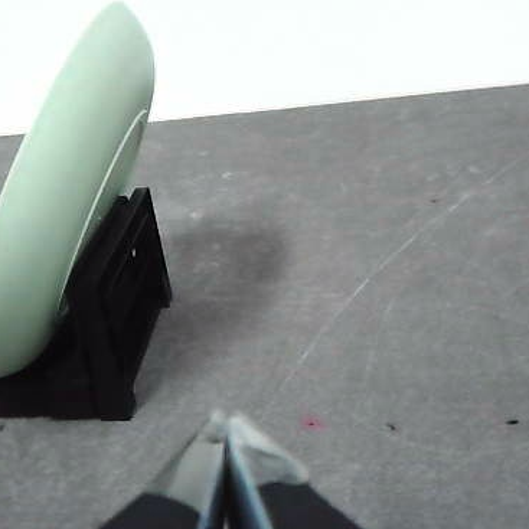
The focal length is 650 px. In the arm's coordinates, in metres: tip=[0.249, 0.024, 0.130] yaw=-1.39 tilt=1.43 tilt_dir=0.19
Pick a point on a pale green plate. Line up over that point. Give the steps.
Pale green plate: at (49, 195)
Where the gripper would land: below the picture
Error right in the picture ≈ -0.065 m
Error up in the picture ≈ 0.129 m
Picture right, in the arm's axes = (cos(yaw), sin(yaw)) = (cos(-1.39), sin(-1.39)) = (0.180, -0.984)
Picture up, in the arm's axes = (-sin(yaw), cos(yaw)) = (0.984, 0.180)
Move = error right * picture right + error up * picture up = -0.065 * (0.180, -0.984) + 0.129 * (0.984, 0.180) = (0.115, 0.087) m
Goal = tip + move = (0.249, 0.024) + (0.115, 0.087) = (0.364, 0.111) m
Distance to move = sqrt(0.115^2 + 0.087^2) = 0.144 m
Lined up to begin with (within 0.02 m)? 0.144 >= 0.02, so no
